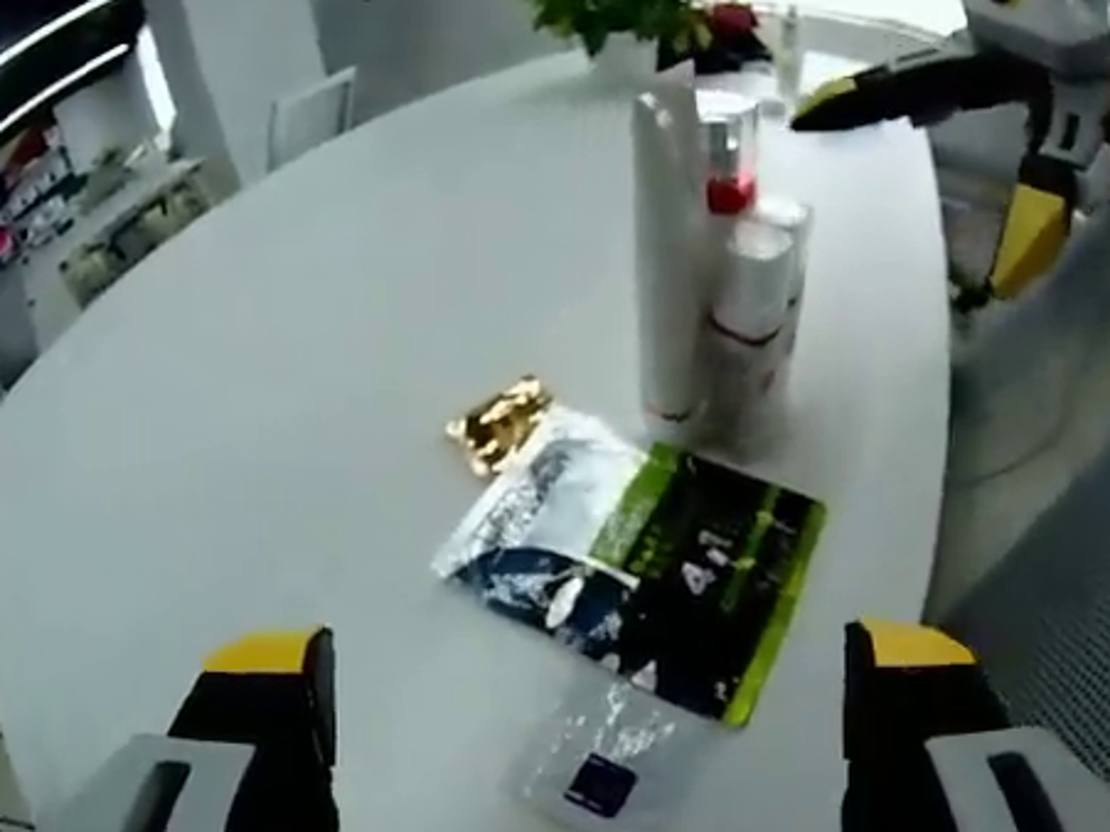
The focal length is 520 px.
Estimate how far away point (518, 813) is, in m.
0.16
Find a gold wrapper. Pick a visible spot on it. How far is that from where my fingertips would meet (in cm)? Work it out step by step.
Where the fingertips would meet: pixel (560, 610), depth ~ 12.4 cm
Gold wrapper: pixel (495, 429), depth ~ 29.7 cm
Ahead = object depth - fingertip depth = 29.7 - 12.4 = 17.3 cm
Right of the fingertips ~ -4.0 cm
Down from the fingertips ~ -3.9 cm
Total distance = sqrt(ahead**2 + right**2 + down**2) = sqrt(17.3**2 + (-4.0)**2 + (-3.9)**2) = 18.2 cm
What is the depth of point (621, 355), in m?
0.33
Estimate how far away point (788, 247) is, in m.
0.19
